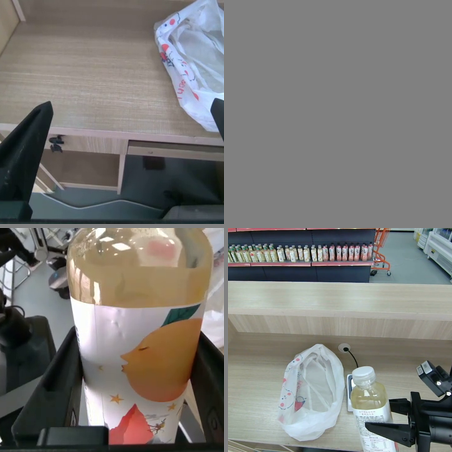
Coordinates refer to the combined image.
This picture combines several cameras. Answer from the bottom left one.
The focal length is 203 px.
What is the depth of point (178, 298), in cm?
7.1
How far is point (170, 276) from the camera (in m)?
0.068
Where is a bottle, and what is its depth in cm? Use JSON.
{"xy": [141, 334], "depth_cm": 7.6}
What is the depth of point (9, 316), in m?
0.457
